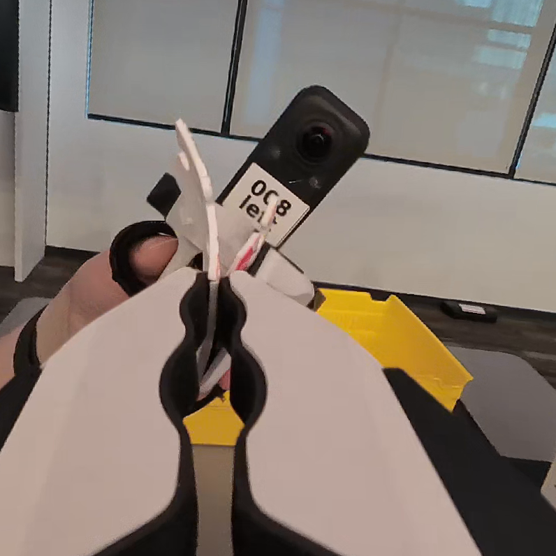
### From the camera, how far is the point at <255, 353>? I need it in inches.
It's roughly 3.9 inches from the lens.

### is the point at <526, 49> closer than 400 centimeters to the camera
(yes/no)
yes

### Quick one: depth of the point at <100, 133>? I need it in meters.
Maybe 2.842 meters.

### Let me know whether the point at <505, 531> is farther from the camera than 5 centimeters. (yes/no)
yes

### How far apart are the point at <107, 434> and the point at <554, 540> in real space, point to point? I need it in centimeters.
My estimate is 6.0 centimeters.

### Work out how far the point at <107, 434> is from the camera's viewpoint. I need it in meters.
Approximately 0.080 meters.

